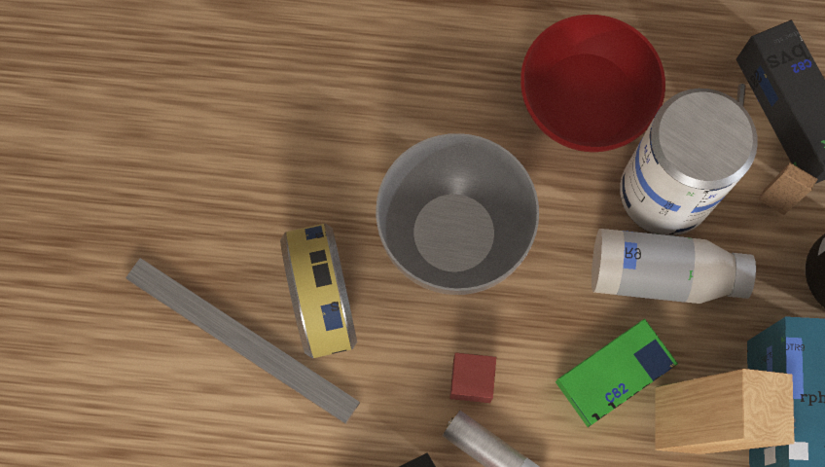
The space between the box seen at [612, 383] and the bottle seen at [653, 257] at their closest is 14mm.
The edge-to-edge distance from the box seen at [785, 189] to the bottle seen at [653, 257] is 46mm.
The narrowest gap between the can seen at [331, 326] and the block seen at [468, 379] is 65mm.
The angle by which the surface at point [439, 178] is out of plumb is 39°.
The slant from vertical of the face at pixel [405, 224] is 44°.
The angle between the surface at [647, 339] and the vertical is 90°.
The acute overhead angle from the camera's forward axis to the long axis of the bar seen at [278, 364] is 59°.
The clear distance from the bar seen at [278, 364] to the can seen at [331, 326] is 13mm.
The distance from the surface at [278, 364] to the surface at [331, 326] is 76mm.
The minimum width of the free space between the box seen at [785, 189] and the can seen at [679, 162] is 32mm.
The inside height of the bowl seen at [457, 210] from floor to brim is 56mm.
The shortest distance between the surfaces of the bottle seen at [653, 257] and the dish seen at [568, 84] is 54mm.
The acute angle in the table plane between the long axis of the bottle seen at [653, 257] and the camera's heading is 86°.
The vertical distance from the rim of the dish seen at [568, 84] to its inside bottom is 32mm.
